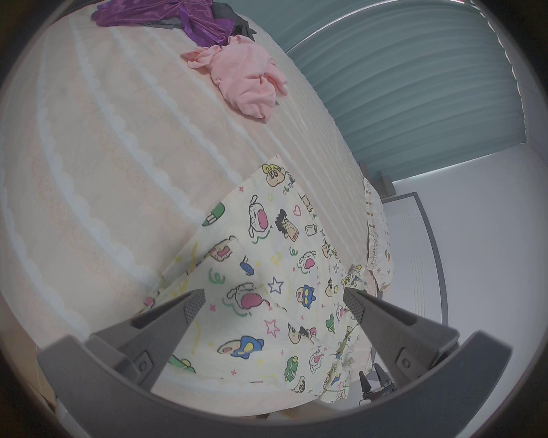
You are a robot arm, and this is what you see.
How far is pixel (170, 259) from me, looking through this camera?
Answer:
11.9 centimetres.
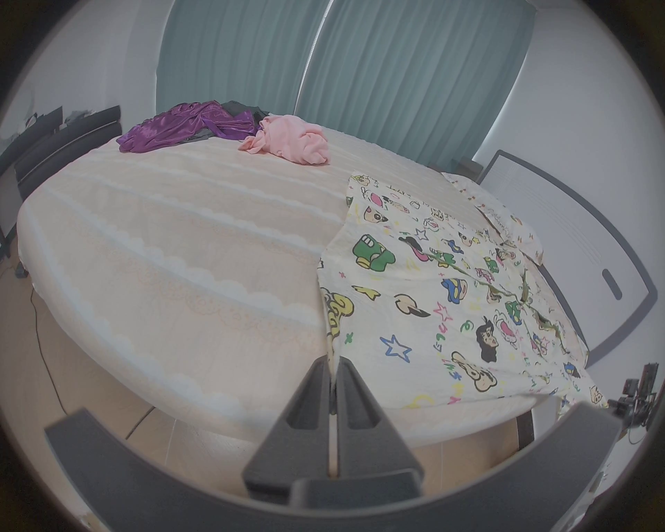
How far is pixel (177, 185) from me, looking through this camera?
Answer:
19.7 centimetres.
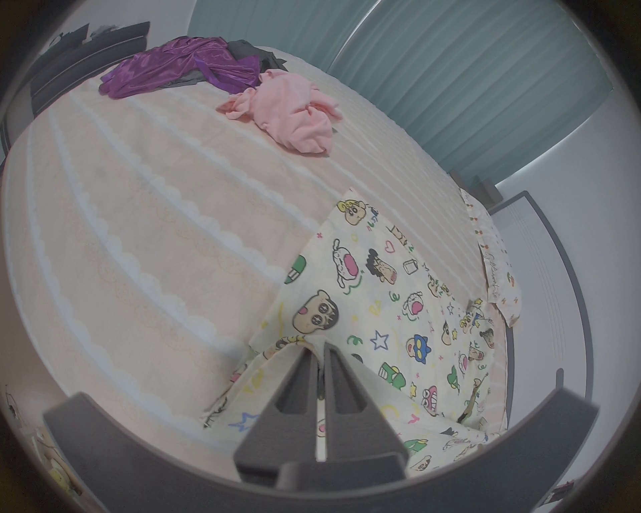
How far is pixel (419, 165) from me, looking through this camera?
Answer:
61.1 centimetres.
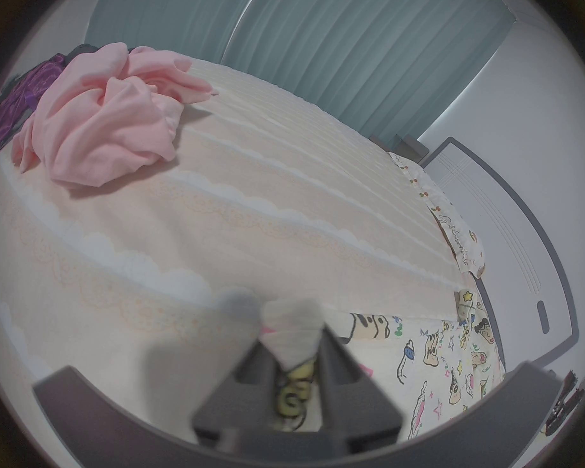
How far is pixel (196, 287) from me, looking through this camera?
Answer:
7.3 centimetres.
